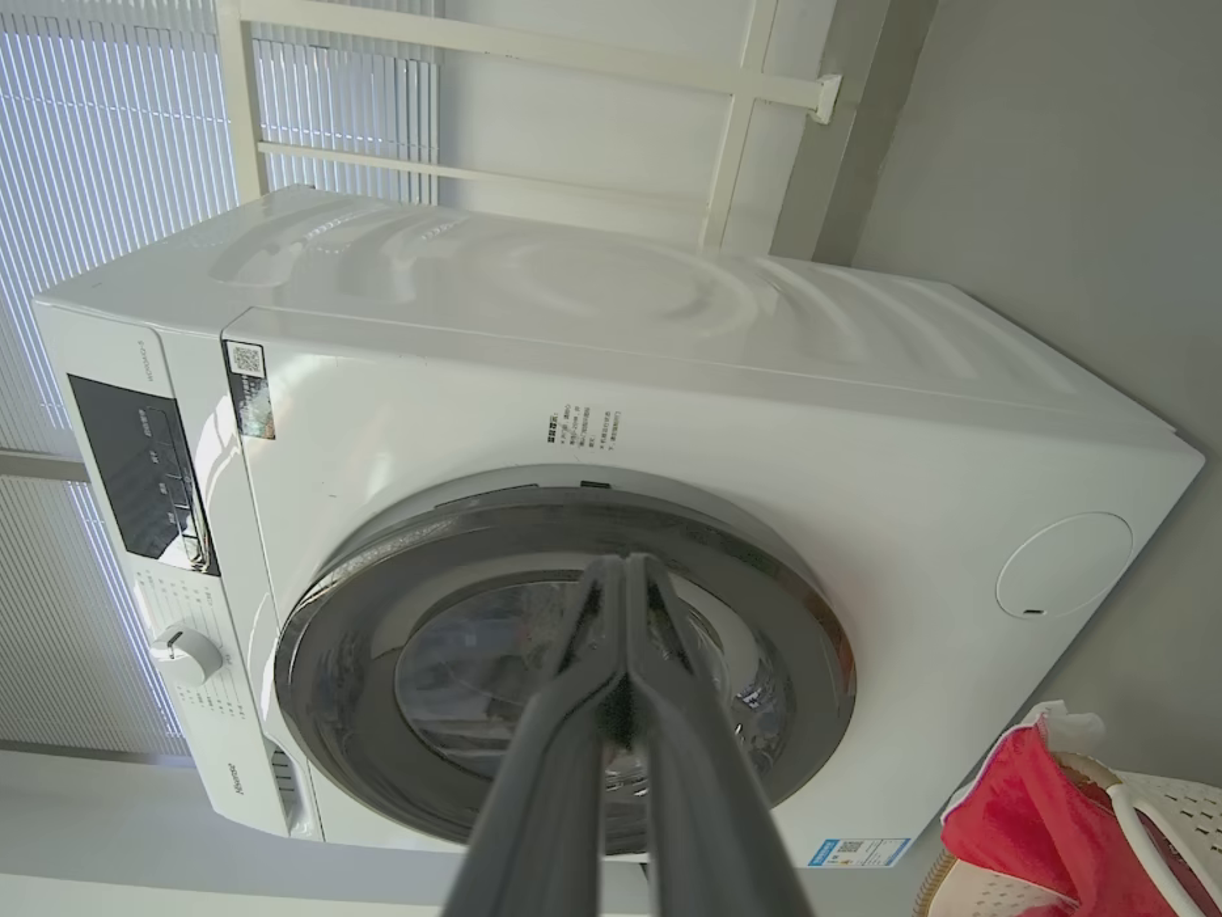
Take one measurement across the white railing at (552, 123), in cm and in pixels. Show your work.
Physical span ≈ 80.4 cm
Opposite edges: (231, 123), (748, 123)
Span in the image = 748 - 231 = 517 px
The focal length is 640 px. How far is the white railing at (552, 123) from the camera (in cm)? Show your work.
Distance = focal length · physical span / span in the image = 640 · 80.4 / 517 = 99.5 cm
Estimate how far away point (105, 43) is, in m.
0.96
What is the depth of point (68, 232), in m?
1.11
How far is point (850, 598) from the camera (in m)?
0.49
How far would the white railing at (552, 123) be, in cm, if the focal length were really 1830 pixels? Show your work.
Distance = focal length · physical span / span in the image = 1830 · 80.4 / 517 = 284.6 cm
